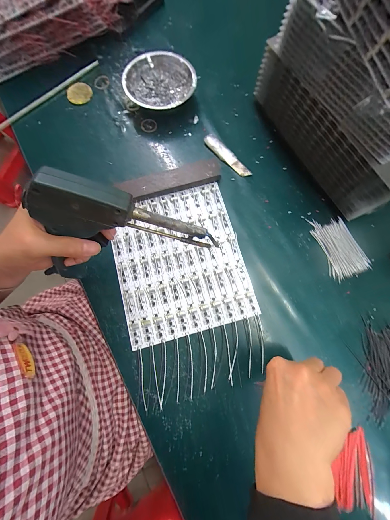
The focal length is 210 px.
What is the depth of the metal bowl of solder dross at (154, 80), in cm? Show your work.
Edge pixels: (121, 80), (197, 80)
Real size ≈ 13.6 cm
Apparent size = 197 − 121 = 76 px
Depth = focal length × real size / apparent size = 210 × 13.6 / 76 = 37.6 cm
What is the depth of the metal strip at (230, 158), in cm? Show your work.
Edge pixels: (205, 135), (248, 176)
Real size ≈ 10.4 cm
Apparent size = √((248 − 205)² + (176 − 135)²) = 59 px
Depth = focal length × real size / apparent size = 210 × 10.4 / 59 = 37.0 cm
